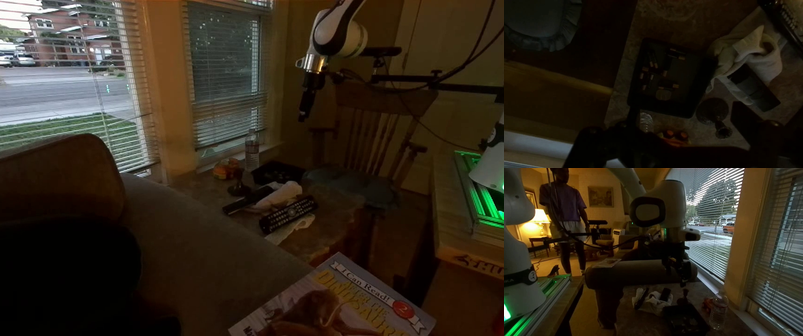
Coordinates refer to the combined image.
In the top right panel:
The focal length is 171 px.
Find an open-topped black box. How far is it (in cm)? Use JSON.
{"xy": [687, 72], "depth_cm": 43.3}
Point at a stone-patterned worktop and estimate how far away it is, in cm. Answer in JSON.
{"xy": [665, 25], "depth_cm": 38.5}
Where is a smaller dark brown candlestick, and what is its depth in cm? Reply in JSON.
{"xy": [711, 111], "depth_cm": 47.9}
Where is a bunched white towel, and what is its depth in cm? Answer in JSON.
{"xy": [756, 61], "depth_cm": 36.1}
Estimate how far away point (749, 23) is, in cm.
37.2
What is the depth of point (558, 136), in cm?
60.4
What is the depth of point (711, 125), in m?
0.520
